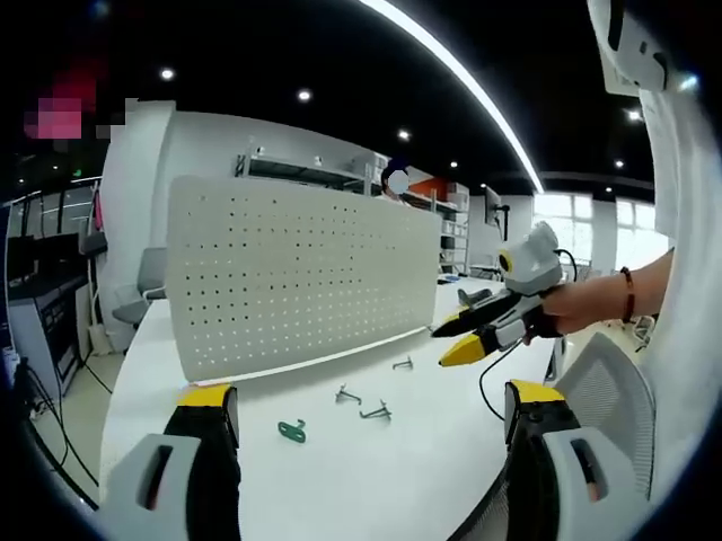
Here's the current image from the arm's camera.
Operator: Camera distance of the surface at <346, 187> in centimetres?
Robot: Its depth is about 327.2 centimetres.
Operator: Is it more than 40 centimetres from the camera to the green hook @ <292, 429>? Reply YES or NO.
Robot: NO.
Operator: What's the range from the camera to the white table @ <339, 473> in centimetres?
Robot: The white table @ <339, 473> sits about 21.4 centimetres away.
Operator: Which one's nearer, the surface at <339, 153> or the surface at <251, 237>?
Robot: Should be the surface at <251, 237>.
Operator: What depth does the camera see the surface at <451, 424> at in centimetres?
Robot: Somewhere near 30.7 centimetres.
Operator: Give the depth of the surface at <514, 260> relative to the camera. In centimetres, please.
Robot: The camera is 23.7 centimetres from the surface at <514, 260>.
